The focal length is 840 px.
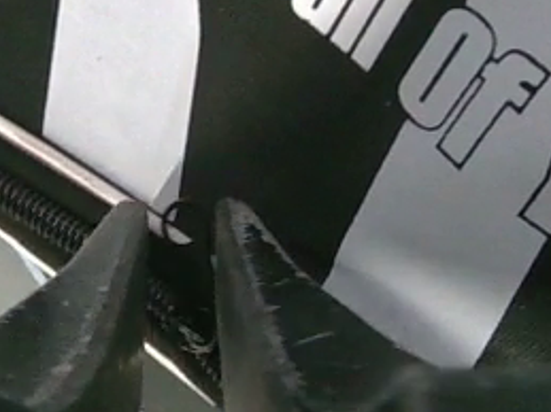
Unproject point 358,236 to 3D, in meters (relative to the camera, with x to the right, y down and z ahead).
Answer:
(0.014, 0.005, 0.143)

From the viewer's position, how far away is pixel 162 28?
15.6cm

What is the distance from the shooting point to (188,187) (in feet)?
0.506

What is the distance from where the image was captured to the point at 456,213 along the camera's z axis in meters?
0.138

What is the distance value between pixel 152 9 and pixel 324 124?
41 mm

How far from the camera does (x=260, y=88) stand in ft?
0.487

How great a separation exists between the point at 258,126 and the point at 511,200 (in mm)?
44

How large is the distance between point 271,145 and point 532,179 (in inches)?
1.71

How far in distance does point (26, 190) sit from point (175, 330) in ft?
0.145

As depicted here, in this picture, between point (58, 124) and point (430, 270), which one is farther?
point (58, 124)

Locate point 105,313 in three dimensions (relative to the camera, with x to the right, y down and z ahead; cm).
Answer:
(-1.9, 1.2, 9.3)

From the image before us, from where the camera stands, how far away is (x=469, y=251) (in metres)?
0.138

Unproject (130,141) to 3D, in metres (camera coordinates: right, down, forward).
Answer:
(-0.028, -0.013, 0.159)

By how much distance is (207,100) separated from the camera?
0.153m

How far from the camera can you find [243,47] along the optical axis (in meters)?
0.149

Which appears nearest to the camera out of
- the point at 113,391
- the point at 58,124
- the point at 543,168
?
the point at 113,391

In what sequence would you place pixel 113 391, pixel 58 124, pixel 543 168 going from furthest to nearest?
pixel 58 124 → pixel 543 168 → pixel 113 391

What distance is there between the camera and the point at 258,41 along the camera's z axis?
5.83 inches

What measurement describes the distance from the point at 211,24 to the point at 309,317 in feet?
0.249

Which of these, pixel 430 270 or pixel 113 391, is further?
pixel 430 270

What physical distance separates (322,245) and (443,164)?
0.96 inches

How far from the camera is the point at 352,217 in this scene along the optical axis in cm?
14.3
